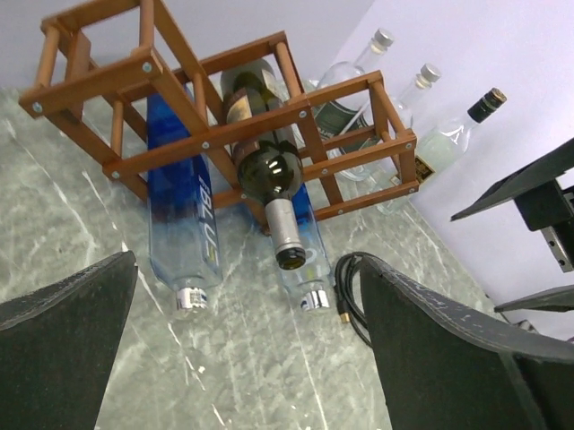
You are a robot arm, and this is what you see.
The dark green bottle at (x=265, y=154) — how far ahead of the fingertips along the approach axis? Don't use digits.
Nine inches.
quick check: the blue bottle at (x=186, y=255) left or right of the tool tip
Left.
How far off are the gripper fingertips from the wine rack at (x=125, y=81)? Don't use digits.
Ten inches.
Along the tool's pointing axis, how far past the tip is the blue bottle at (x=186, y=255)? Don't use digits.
Five inches.
